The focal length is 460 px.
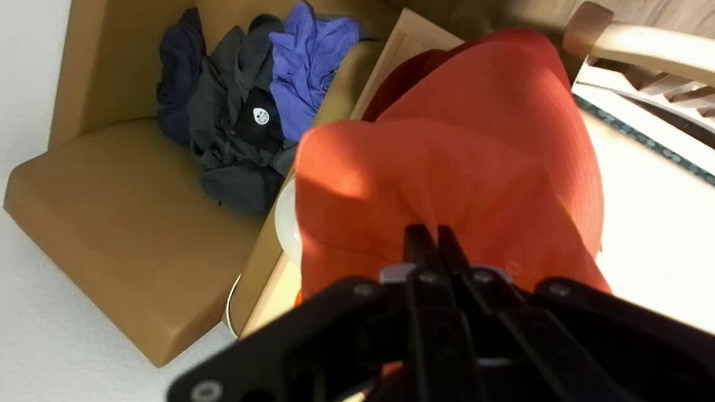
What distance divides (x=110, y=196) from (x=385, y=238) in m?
1.017

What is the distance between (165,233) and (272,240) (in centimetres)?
31.6

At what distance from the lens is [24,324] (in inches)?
36.30

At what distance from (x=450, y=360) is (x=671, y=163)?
1.848ft

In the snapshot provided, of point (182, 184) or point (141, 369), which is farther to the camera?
point (182, 184)

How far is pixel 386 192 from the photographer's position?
0.171 metres

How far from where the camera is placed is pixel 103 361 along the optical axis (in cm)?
92.5

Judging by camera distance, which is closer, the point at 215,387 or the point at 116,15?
the point at 215,387

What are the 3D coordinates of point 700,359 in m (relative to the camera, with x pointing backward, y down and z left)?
(-0.096, 0.032, -0.070)

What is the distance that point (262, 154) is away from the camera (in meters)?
1.005

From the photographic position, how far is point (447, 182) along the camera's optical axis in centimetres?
17.6

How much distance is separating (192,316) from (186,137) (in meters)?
0.461

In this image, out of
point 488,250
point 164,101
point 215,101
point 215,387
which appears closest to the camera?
point 215,387

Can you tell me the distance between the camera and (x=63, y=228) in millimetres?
947

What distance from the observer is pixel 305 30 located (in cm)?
90.3

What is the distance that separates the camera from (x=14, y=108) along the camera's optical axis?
1.023m

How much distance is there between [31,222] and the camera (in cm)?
98.5

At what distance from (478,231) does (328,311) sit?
8.3 cm

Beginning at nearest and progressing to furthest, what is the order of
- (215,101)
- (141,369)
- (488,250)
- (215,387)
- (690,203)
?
(215,387), (488,250), (690,203), (141,369), (215,101)

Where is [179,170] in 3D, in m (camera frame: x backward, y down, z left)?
(-1.122, -0.073, 0.433)

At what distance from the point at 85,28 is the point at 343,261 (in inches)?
42.25

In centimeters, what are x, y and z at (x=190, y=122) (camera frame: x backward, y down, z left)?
(-108.5, -18.4, 39.3)
